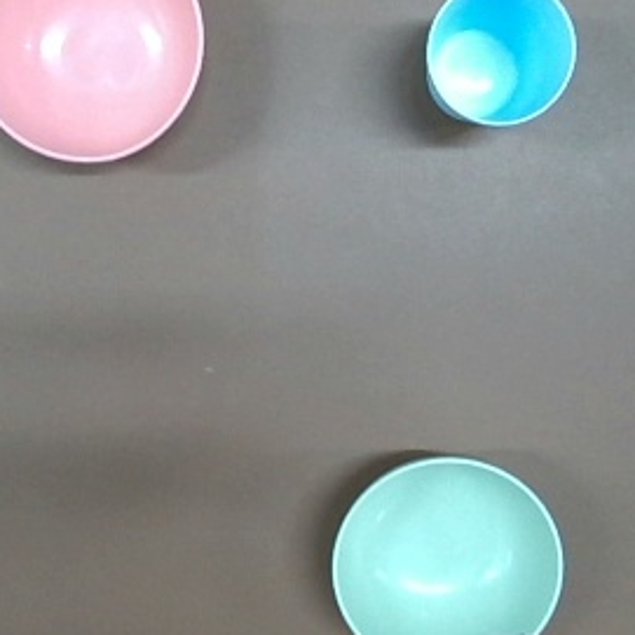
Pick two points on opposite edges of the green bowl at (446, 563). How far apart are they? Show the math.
Actual size ≈ 13.8 cm
Edge pixels: (350, 627), (543, 501)
Size in pixels = √((543 − 350)² + (627 − 501)²) = 230 px
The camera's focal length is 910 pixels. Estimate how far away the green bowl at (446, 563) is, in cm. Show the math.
Depth = focal length × actual size / size in pixels = 910 × 13.8 / 230 = 54.6 cm
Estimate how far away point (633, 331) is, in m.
0.558
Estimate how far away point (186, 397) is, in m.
0.574
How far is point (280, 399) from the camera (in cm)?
57.3
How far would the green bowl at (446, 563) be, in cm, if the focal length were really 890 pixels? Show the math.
Depth = focal length × actual size / size in pixels = 890 × 13.8 / 230 = 53.4 cm
